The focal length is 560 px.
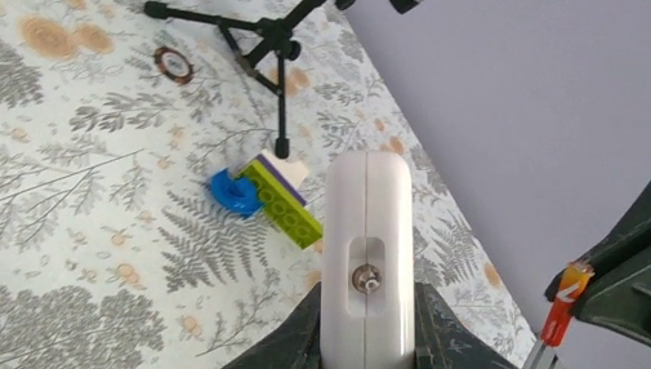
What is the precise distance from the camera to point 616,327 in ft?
0.808

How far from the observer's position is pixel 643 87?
694 mm

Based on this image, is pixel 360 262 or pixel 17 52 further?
pixel 17 52

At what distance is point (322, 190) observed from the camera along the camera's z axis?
24.28 inches

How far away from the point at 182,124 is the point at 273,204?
0.108 metres

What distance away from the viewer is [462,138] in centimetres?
84.3

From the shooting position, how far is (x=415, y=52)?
86.1cm

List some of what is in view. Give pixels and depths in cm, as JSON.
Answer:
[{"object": "remote", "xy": [366, 258], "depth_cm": 9.8}, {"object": "yellow-green block", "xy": [282, 200], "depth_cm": 52.2}, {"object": "blue disc", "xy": [235, 191], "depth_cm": 50.1}]

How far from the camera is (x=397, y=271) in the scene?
0.318 ft

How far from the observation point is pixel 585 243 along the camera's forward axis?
767 mm

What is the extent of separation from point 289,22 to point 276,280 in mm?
258

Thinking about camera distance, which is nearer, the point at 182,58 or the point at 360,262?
the point at 360,262

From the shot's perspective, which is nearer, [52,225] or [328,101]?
[52,225]

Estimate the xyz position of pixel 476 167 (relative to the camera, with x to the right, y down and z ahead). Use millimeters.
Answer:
(233, -26, 838)

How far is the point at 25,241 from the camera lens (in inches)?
14.59

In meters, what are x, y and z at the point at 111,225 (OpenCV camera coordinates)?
(-0.154, 0.030, 0.419)

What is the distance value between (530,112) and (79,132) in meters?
0.591

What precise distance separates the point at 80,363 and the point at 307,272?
0.228m
